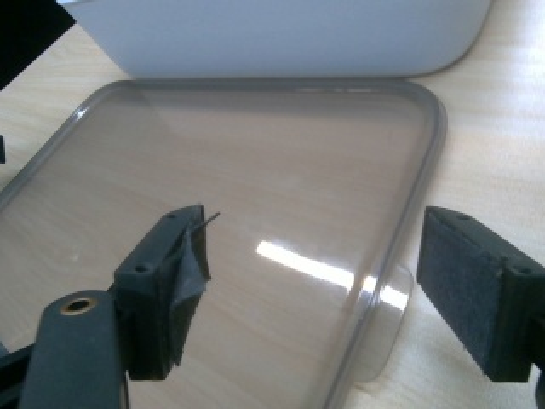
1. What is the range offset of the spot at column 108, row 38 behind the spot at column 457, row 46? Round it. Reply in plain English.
Around 5 inches, I think.
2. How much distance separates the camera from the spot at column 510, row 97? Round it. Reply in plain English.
Roughly 7 inches from the viewpoint.
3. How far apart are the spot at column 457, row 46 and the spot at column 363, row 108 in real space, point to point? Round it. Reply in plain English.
2 inches or so.
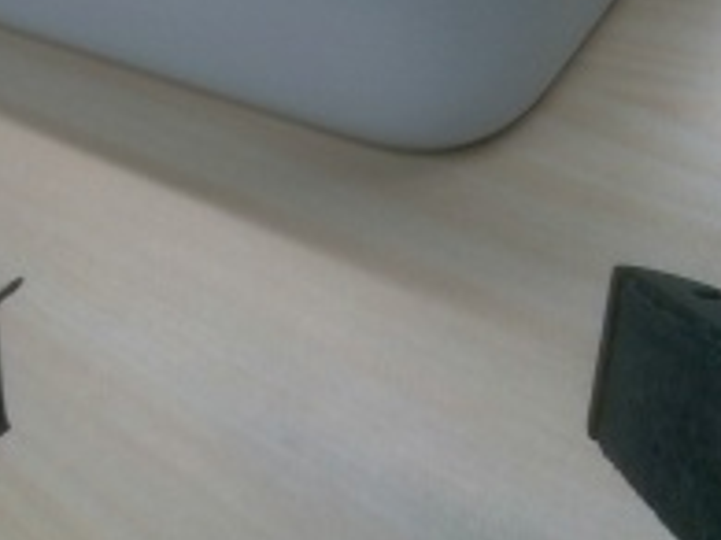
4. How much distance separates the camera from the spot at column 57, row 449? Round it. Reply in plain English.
Roughly 7 inches from the viewpoint.
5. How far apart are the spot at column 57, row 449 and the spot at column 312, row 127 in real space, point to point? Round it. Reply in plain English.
4 inches or so.
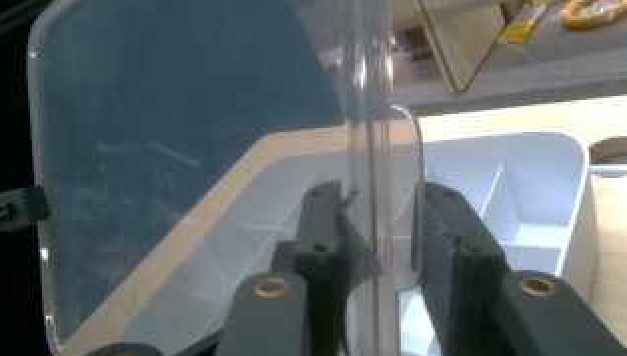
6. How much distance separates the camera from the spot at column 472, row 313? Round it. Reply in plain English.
Roughly 3 inches from the viewpoint.
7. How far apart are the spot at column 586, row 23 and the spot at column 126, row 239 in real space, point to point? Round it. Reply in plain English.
79 inches or so.
